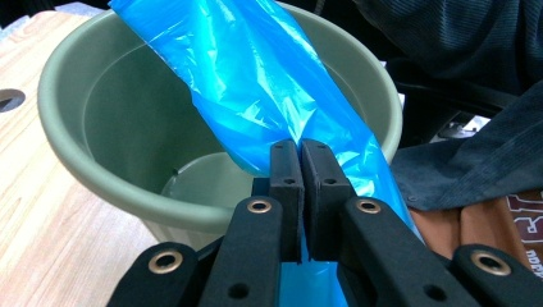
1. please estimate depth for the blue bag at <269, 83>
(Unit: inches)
The blue bag at <269, 83> has a depth from the camera of 5.7 in.
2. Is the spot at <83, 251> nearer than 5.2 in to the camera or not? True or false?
False
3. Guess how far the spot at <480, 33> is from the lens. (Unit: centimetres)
From the viewpoint of this photo, the spot at <480, 33> is 35.0 cm away.
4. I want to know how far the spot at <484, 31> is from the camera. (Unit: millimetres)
The range from the camera to the spot at <484, 31> is 347 mm.
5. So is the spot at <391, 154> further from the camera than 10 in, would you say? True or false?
False
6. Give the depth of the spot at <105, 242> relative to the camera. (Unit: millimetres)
In this image, the depth of the spot at <105, 242> is roughly 290 mm.
